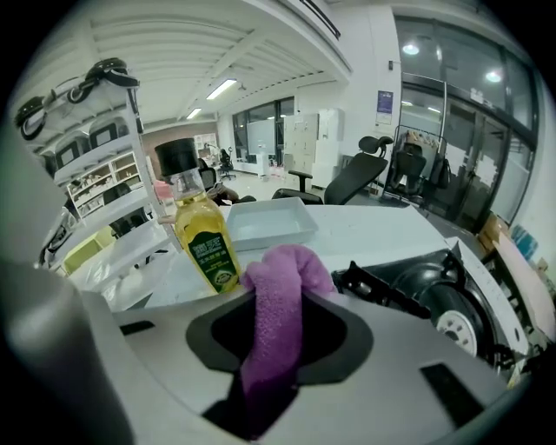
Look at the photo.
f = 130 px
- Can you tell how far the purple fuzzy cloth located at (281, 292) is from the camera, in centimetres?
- 7.5 centimetres
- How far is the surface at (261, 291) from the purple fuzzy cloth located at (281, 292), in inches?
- 0.5 inches
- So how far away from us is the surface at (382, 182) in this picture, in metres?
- 2.213 metres
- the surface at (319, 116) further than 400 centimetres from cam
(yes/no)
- no
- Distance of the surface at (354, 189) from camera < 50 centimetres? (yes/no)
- no
